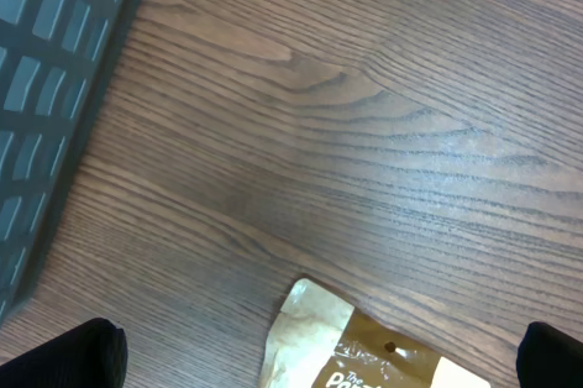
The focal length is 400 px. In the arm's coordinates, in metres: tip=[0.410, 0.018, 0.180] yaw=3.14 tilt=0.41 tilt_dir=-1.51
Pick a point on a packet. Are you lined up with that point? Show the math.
Packet: at (350, 372)
Going straight down, the gripper lands at: (319, 238)
Gap right in the image ≈ 0.021 m
Gap up in the image ≈ -0.086 m
Image right, in the arm's axes = (cos(yaw), sin(yaw)) = (cos(3.14), sin(3.14)) = (-1.000, 0.002)
Image up, in the arm's axes = (-sin(yaw), cos(yaw)) = (-0.002, -1.000)
Move = gap right × image right + gap up × image up = 0.021 × (-1.000, 0.002) + (-0.086) × (-0.002, -1.000) = (-0.021, 0.086) m
New position = tip + move = (0.410, 0.018) + (-0.021, 0.086) = (0.389, 0.104) m
Length of the move = √((-0.021)² + 0.086²) = 0.089 m
Lined up (within 0.02 m)? 0.089 ≥ 0.02, so no
